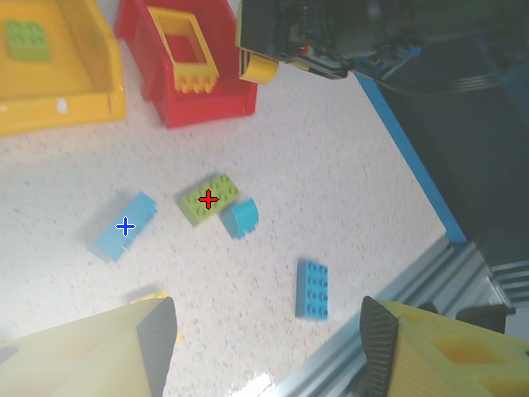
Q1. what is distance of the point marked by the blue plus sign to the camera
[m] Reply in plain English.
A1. Depth: 0.281 m.

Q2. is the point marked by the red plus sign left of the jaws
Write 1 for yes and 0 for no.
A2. 1

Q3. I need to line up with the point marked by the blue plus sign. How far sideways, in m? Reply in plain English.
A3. About 0.126 m to the left, I think.

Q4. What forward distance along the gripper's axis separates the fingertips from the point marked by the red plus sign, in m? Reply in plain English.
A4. The point marked by the red plus sign: 0.237 m.

